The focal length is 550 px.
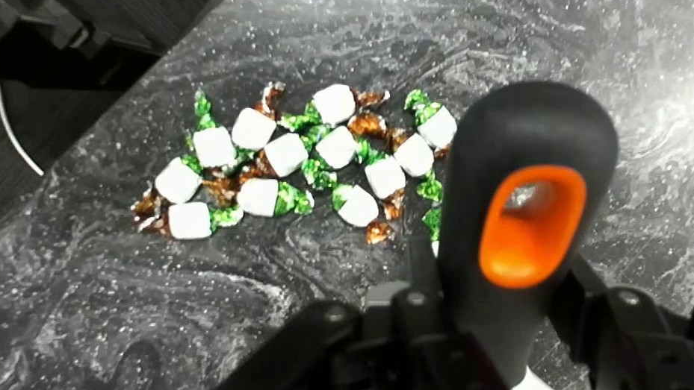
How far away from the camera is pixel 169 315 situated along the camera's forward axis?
34.7 cm

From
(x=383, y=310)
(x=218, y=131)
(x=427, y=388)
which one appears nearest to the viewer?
(x=427, y=388)

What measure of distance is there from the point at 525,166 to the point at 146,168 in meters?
0.273

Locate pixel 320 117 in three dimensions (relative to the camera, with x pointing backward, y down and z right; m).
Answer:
(-0.329, -0.046, -0.015)

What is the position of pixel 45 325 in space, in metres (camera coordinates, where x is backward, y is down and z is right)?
(-0.344, 0.080, -0.182)

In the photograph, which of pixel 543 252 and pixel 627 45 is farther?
pixel 627 45

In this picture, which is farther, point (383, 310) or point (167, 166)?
point (167, 166)

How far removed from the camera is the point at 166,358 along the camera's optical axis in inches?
13.80

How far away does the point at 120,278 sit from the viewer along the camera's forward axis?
13.48 inches

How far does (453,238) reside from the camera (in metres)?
0.131

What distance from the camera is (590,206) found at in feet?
0.388

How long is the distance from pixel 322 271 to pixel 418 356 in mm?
254

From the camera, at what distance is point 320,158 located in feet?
1.095

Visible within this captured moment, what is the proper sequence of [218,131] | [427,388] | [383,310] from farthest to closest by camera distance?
[218,131] > [383,310] > [427,388]

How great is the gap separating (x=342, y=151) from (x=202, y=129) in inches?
3.21

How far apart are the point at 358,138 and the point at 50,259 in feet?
0.646

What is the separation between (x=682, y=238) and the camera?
1.176ft

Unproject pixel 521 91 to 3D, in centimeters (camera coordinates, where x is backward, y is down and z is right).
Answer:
(-11.2, -2.2, 3.6)

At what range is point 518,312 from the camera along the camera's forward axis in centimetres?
14.1

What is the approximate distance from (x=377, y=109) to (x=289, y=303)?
0.442 ft

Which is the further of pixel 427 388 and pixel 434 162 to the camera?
pixel 434 162

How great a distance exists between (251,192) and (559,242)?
23.2 centimetres

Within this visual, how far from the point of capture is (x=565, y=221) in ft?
0.402
